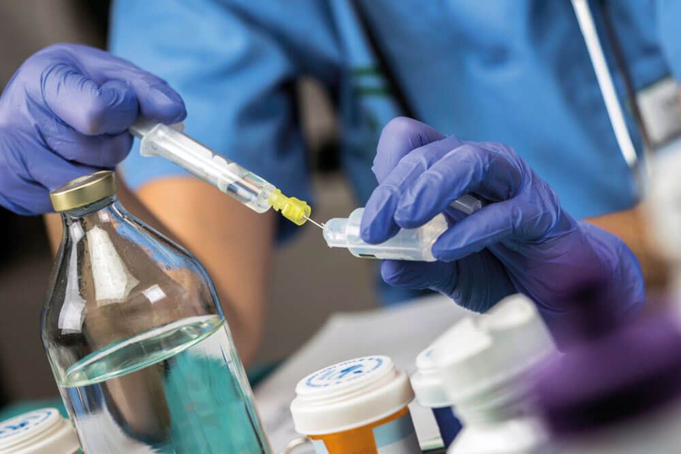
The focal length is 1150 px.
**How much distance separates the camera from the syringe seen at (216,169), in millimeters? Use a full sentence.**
The estimated depth of the syringe seen at (216,169) from the camera is 609 mm.

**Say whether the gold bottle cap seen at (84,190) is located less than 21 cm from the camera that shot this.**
nope

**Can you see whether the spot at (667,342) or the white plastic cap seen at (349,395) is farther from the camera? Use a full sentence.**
Between the spot at (667,342) and the white plastic cap seen at (349,395), the one lying at greater depth is the white plastic cap seen at (349,395).

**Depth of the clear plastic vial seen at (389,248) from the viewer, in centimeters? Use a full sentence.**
Looking through the camera, the clear plastic vial seen at (389,248) is about 53.0 cm away.

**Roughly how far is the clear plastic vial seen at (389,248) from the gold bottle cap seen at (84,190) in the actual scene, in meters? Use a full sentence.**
Between the clear plastic vial seen at (389,248) and the gold bottle cap seen at (84,190), the distance is 0.140 m.

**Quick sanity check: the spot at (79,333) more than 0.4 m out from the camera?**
yep

